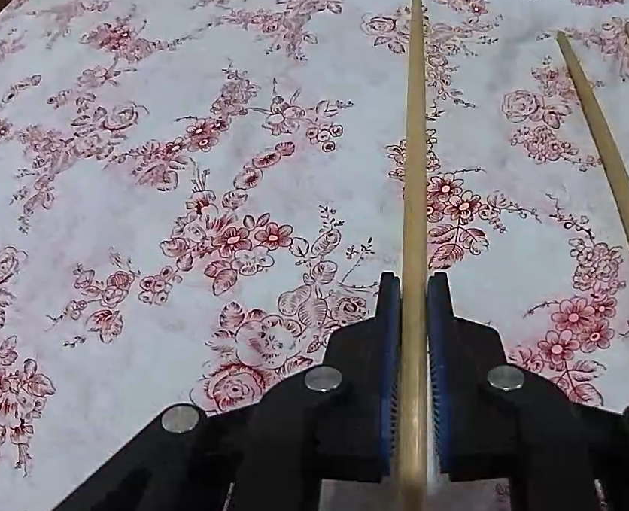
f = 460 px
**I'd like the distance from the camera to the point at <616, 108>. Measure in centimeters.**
16.0

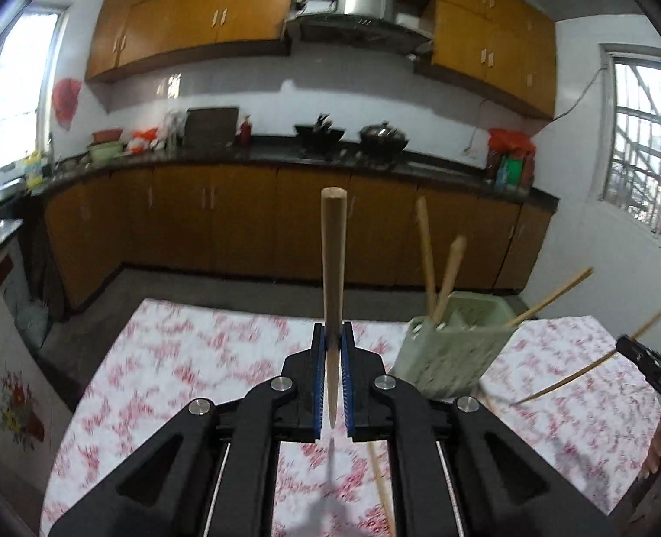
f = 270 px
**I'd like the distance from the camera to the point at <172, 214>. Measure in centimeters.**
134.8

